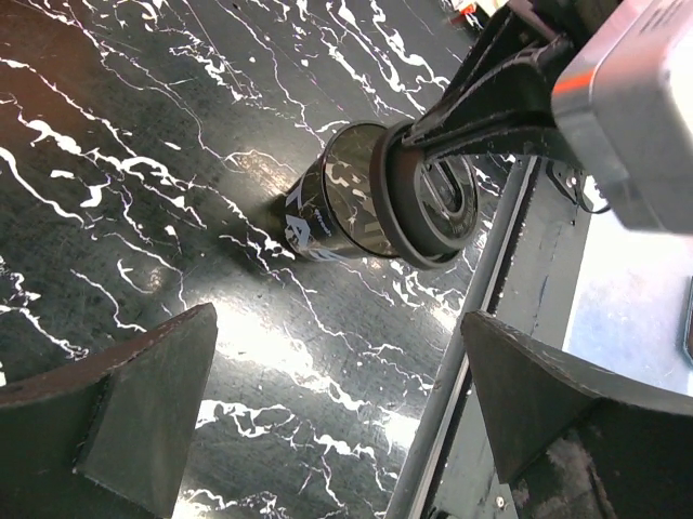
Prompt: Looking at this photo, is the surface at (472, 187) or the surface at (391, 428) farther from where the picture was taken?
Response: surface at (391, 428)

Prompt: Am I right that the surface at (371, 252) is closer to the camera than the surface at (625, 117), or not?
Response: no

Prompt: Tell me how far into the scene the surface at (618, 21) sits, measured from the camera. [centimetres] Leave out the unit.
Response: 8.5

Prompt: Tell me the distance from the camera to the surface at (197, 187). [centimetres] Leave out the unit.
Response: 29.3

Prompt: the depth at the surface at (41, 50)? [centimetres] Leave out the unit.
Response: 25.4

Prompt: For the log: distance between the surface at (618, 21) and the surface at (472, 187)? [centimetres] Leave out the unit.
Response: 17.5

